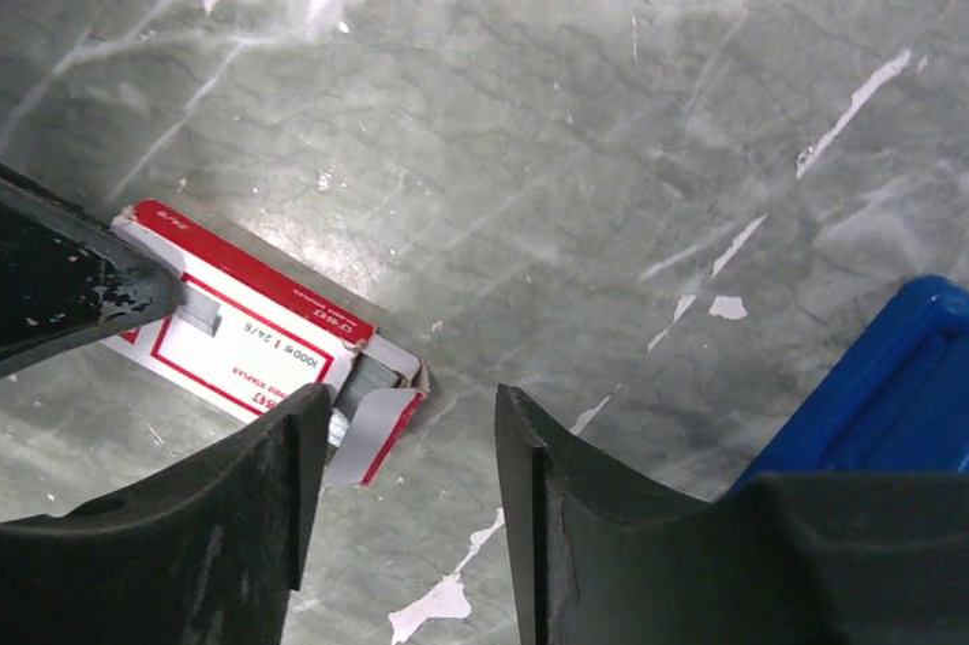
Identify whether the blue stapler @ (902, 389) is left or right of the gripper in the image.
right
